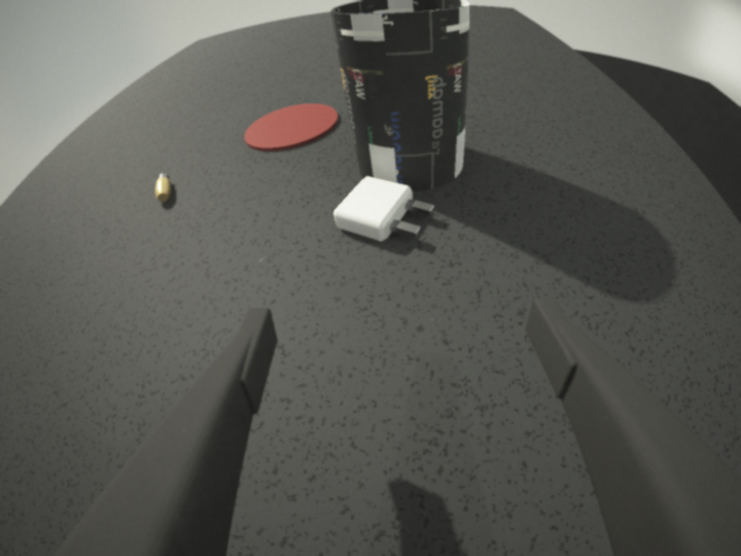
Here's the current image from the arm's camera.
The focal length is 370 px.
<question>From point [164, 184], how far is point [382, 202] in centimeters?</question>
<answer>20 cm.</answer>
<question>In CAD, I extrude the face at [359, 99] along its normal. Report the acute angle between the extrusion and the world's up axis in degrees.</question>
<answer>89 degrees.</answer>
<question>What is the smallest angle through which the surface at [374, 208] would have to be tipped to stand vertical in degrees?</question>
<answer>90 degrees.</answer>
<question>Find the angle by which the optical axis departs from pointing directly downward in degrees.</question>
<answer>40 degrees.</answer>
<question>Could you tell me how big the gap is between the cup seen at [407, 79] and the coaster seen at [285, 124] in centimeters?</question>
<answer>5 cm.</answer>
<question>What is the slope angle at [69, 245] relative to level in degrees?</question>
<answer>0 degrees.</answer>
